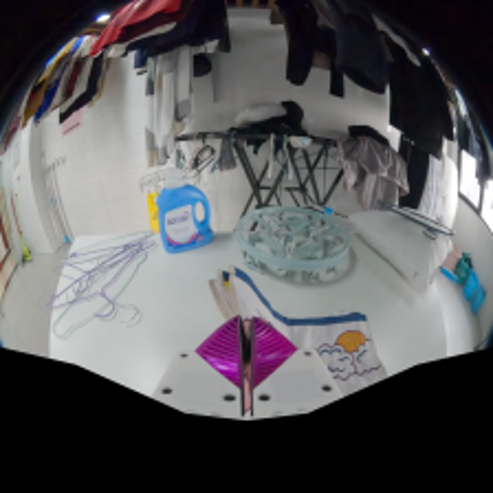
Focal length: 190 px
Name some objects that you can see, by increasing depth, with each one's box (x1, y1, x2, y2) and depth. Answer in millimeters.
1. white printed cloth: [211, 269, 387, 394]; 288 mm
2. blue detergent bottle: [156, 167, 213, 253]; 512 mm
3. gray garment: [337, 136, 409, 209]; 874 mm
4. black garment: [348, 125, 390, 145]; 1065 mm
5. black drying rack: [176, 130, 343, 216]; 1570 mm

